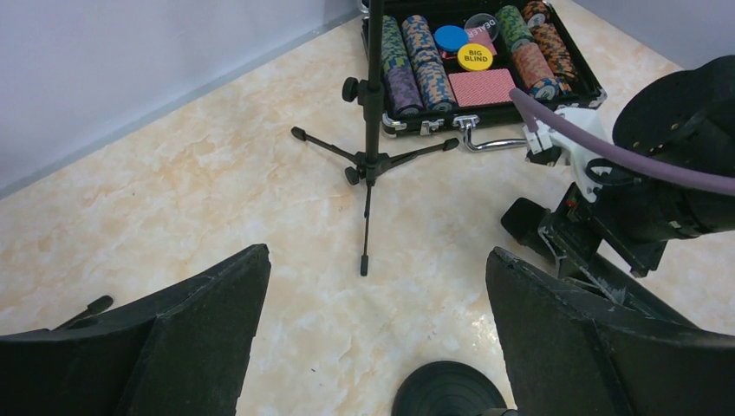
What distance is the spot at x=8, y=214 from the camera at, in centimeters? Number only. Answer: 43.5
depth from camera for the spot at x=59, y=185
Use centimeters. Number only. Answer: 45.4
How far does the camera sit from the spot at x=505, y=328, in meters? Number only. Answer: 0.124
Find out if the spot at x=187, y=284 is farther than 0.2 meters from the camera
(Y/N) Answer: N.
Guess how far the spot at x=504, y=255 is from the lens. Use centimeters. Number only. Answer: 13.0
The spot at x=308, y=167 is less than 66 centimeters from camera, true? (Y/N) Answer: Y.
